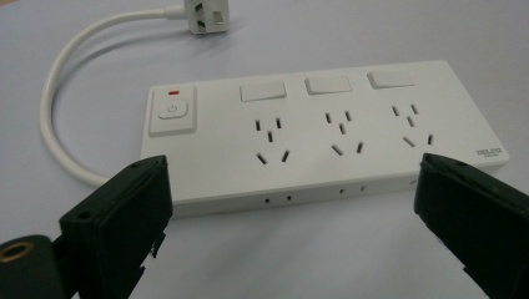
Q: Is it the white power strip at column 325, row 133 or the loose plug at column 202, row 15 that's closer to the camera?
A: white power strip
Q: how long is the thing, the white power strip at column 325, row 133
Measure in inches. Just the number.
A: 8.4
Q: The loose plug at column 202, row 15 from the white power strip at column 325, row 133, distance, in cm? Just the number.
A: 15.2
